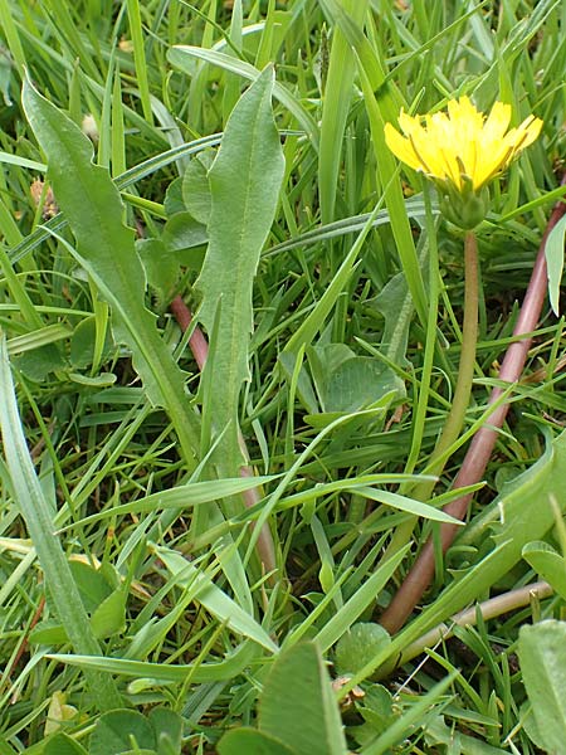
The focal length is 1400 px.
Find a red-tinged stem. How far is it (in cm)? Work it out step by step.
Position in the image: (245, 469)
Opposite edges: (177, 296), (273, 575)
Apparent size = sqrt((273 - 177)**2 + (575 - 296)**2) = 295 px
Physical size ~ 6.4 cm
Depth = focal length * physical size / apparent size = 1400 * 6.4 / 295 = 30.4 cm
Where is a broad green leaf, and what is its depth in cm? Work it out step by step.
Position in the image: (238, 249)
Opposite edges: (227, 468), (268, 68)
Apparent size = sqrt((268 - 227)**2 + (468 - 68)**2) = 402 px
Physical size ~ 7.9 cm
Depth = focal length * physical size / apparent size = 1400 * 7.9 / 402 = 27.5 cm
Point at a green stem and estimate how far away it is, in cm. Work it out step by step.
Position in the image: (455, 404)
Opposite edges: (384, 619), (474, 234)
Apparent size = sqrt((474 - 384)**2 + (619 - 234)**2) = 395 px
Physical size ~ 7.7 cm
Depth = focal length * physical size / apparent size = 1400 * 7.7 / 395 = 27.3 cm
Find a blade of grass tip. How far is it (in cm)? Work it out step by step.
Position in the image: (394, 199)
Opposite edges: (359, 58), (424, 327)
Apparent size = sqrt((424 - 359)**2 + (327 - 58)**2) = 277 px
Physical size ~ 5.6 cm
Depth = focal length * physical size / apparent size = 1400 * 5.6 / 277 = 28.3 cm
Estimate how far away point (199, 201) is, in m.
0.299
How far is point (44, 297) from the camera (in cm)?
31.8
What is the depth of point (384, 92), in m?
0.287
